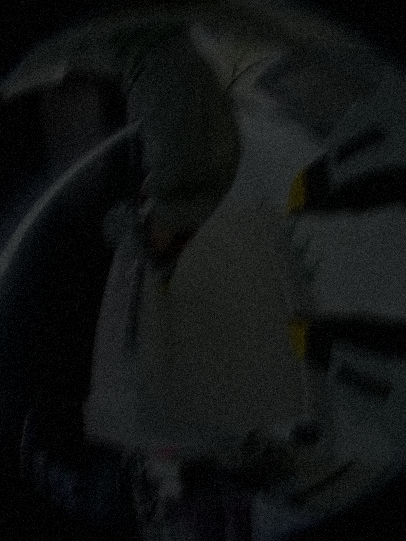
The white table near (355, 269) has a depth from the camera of 0.7ft.
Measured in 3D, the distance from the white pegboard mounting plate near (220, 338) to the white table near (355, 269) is 1.0ft.
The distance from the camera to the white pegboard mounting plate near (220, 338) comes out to 1.2ft.
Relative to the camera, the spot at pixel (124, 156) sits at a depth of 12.0ft.
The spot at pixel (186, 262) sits 1.5ft from the camera.
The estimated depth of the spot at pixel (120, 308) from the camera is 9.2ft.
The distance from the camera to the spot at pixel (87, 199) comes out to 8.1ft.
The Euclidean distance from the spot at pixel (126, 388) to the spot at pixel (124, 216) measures 9.4ft.
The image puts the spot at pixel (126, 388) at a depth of 6.7ft.
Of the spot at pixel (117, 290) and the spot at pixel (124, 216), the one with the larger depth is the spot at pixel (117, 290).
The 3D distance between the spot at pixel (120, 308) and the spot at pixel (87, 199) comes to 6.6ft.
